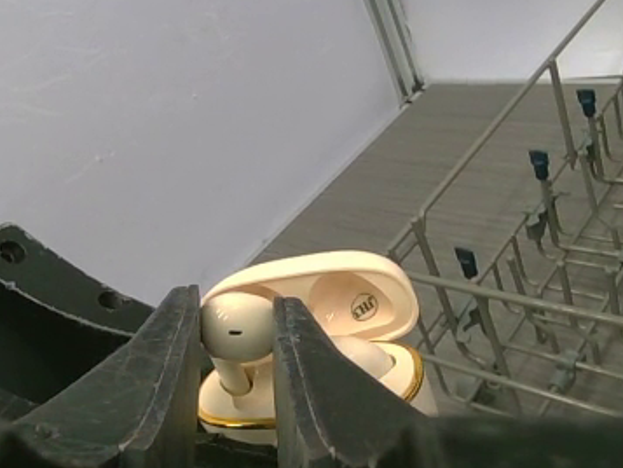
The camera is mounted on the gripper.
Operator: the depth at the surface at (91, 257)?
[1] 678 millimetres
[2] 1226 millimetres
Robot: 1
Operator: For this image, determine the depth of the surface at (391, 227).
[1] 971 millimetres
[2] 679 millimetres
[3] 476 millimetres
[4] 1387 millimetres
Robot: 2
Operator: How far does the surface at (82, 367) lie from the point of view of this shot?
[1] 188 millimetres
[2] 302 millimetres
Robot: 1
Operator: Say the depth of the surface at (325, 234).
[1] 157 millimetres
[2] 1518 millimetres
[3] 335 millimetres
[4] 713 millimetres
Robot: 4
Operator: How far is the surface at (91, 257) away from the surface at (182, 95)?
[1] 118 millimetres
[2] 196 millimetres
[3] 71 millimetres
Robot: 2
Operator: Which one is farther, camera-wise: the surface at (608, 376) or the surface at (182, 95)?
[1] the surface at (608, 376)
[2] the surface at (182, 95)
Robot: 2
